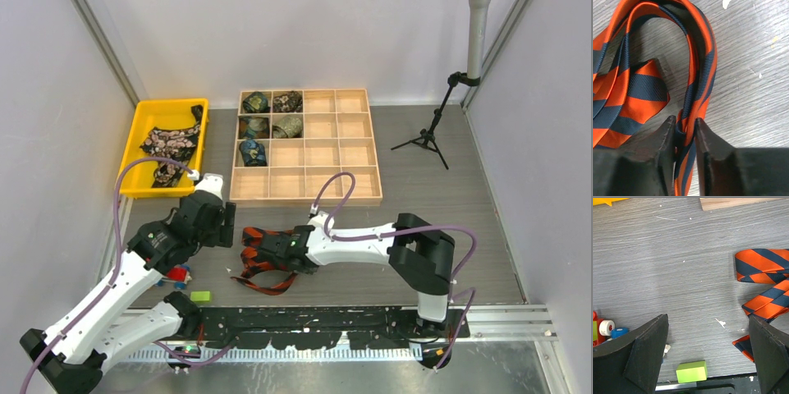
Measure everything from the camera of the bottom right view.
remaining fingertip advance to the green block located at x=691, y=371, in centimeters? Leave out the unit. 1.4
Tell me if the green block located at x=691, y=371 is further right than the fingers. no
